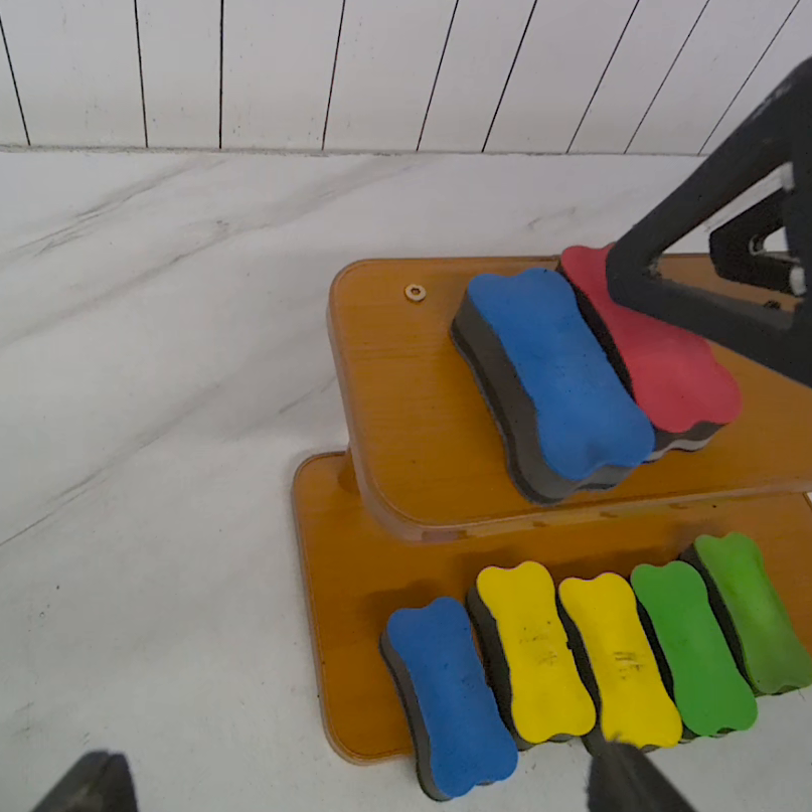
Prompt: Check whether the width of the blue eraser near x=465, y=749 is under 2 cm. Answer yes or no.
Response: No

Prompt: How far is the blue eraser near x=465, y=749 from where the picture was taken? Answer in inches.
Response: Close to 10.4 in.

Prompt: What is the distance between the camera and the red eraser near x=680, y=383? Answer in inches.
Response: Maybe 8.1 in.

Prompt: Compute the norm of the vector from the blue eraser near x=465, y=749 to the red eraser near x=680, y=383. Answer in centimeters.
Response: It comes to 15.5 cm.

